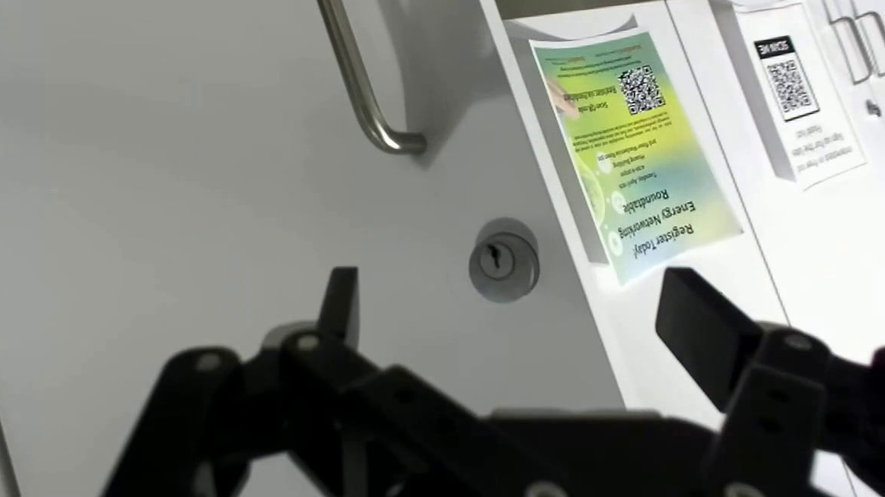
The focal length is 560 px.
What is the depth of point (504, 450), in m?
0.076
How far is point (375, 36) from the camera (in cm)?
19.9
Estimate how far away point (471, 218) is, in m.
0.188
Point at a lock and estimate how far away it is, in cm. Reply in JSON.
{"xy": [504, 262], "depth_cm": 18.0}
